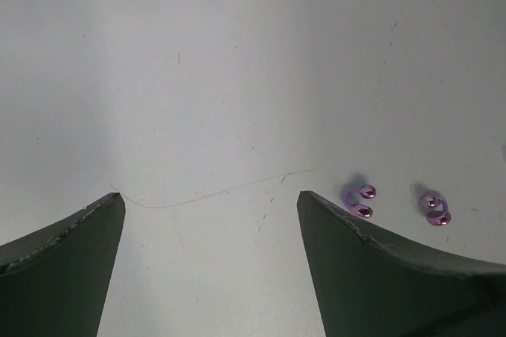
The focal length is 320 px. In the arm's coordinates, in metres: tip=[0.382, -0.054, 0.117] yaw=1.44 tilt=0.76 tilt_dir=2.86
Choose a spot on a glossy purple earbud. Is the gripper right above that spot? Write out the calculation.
Glossy purple earbud: at (437, 217)
Where the gripper would land: (193, 167)
Gap right in the picture ≈ 0.215 m
Gap up in the picture ≈ -0.050 m
Picture right, in the arm's axes = (cos(yaw), sin(yaw)) = (cos(1.44), sin(1.44)) = (0.130, 0.991)
Picture up, in the arm's axes = (-sin(yaw), cos(yaw)) = (-0.991, 0.130)
Move = gap right × picture right + gap up × picture up = 0.215 × (0.130, 0.991) + (-0.050) × (-0.991, 0.130) = (0.077, 0.207) m
Goal = tip + move = (0.382, -0.054) + (0.077, 0.207) = (0.459, 0.153) m
Length of the move = √(0.077² + 0.207²) = 0.221 m
Lined up (within 0.02 m)? 0.221 ≥ 0.02, so no
